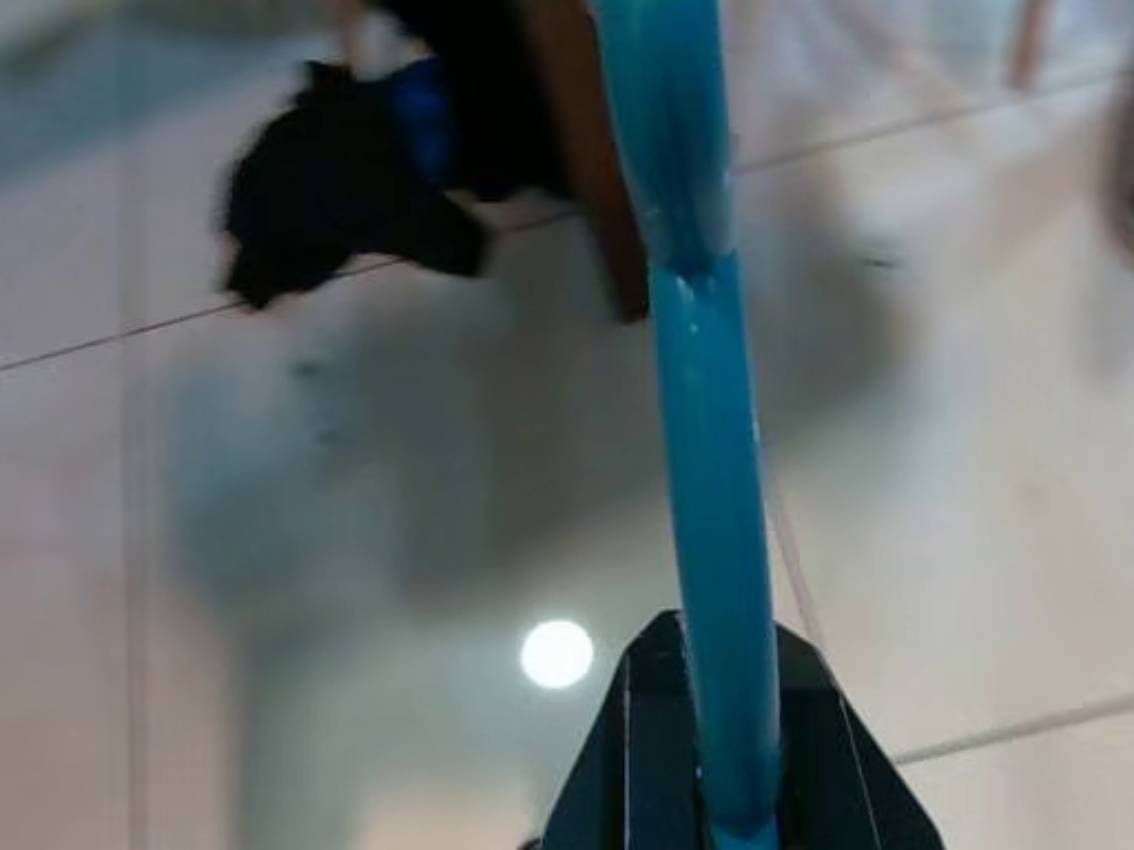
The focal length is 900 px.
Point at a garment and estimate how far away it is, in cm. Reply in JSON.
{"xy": [331, 189], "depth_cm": 91.2}
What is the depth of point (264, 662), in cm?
81.4
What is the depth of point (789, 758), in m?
0.078
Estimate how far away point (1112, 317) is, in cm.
81.7
